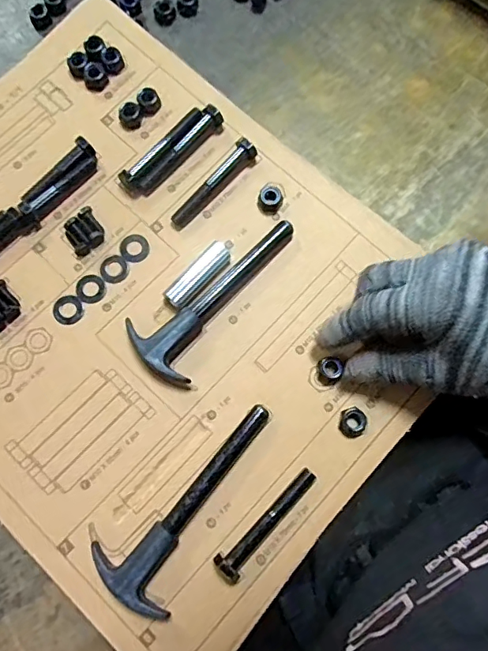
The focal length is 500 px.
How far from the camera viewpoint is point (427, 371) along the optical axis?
274 mm

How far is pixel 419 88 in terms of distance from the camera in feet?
1.28

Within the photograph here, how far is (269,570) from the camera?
0.29 meters

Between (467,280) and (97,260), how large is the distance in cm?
23.0

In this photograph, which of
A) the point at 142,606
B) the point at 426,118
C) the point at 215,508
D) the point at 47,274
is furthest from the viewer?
the point at 426,118

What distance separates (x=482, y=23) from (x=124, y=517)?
457mm

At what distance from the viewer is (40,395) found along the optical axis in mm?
317

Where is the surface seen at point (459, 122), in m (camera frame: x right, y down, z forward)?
(0.164, -0.154, 0.383)

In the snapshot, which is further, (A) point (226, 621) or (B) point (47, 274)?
(B) point (47, 274)

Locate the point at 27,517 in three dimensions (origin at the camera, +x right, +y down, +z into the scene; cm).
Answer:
(-12.7, 11.3, 29.5)

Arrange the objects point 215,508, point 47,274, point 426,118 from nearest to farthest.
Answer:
point 215,508 → point 47,274 → point 426,118

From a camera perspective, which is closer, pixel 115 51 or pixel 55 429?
pixel 55 429

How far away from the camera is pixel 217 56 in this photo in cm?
39.5

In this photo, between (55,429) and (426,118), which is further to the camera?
(426,118)

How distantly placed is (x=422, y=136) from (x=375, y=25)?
0.10m

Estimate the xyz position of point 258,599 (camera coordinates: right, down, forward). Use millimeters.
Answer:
(8, 157, 289)

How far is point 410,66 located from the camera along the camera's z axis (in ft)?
1.29

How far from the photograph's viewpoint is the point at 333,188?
34.9 centimetres

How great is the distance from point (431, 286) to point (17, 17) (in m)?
0.39

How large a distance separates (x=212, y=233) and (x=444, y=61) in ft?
0.78

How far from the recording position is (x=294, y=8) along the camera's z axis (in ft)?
1.34

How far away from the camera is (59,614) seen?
29.3 cm

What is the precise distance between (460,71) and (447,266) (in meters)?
0.23
